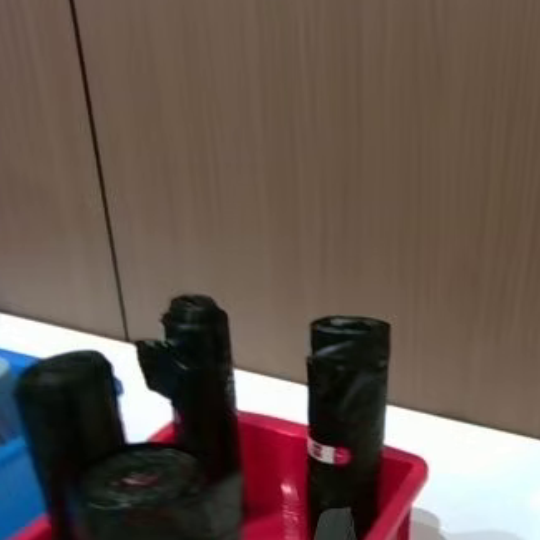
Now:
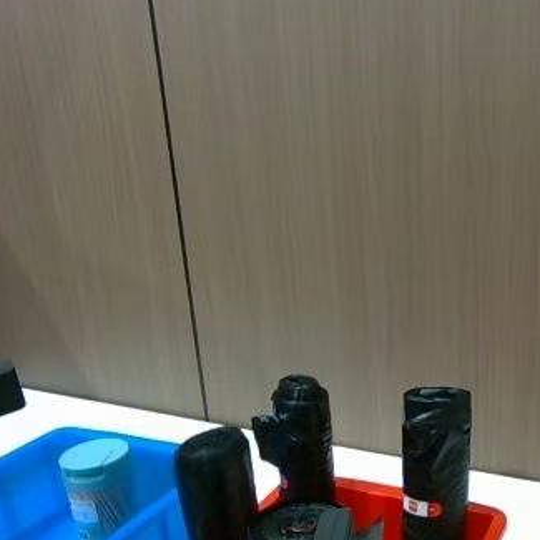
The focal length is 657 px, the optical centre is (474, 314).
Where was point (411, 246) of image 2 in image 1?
[348, 158]
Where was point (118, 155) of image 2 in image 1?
[18, 33]
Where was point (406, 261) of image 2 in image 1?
[342, 175]
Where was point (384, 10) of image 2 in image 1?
out of view
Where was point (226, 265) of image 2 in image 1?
[144, 169]
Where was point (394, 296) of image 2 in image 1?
[329, 214]
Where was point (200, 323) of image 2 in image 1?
[117, 234]
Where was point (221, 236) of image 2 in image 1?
[138, 136]
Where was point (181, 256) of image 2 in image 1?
[94, 157]
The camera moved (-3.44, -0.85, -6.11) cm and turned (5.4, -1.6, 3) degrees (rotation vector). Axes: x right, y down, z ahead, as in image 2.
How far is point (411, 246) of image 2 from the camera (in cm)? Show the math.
Same point in image 1: (348, 158)
Lens distortion: small
Corrected for the turn = (348, 158) rotated by (-5.4, 1.6, -3) degrees = (363, 229)
Disparity in x = 363 - 411 = -48 px
Pixels from centre = 363 - 474 = -111 px
Depth = (focal length · move right - pixels from centre · move ahead) / disparity = (657 · (-3.44) - (-111) · (-6.11)) / (-48) = (-2260.08 - 678.21) / (-48) = -2938.29 / (-48) = 61.2 cm
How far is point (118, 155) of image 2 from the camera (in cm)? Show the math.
Same point in image 1: (18, 33)
Lens distortion: too large to triangulate
Depth ≈ 67.1 cm
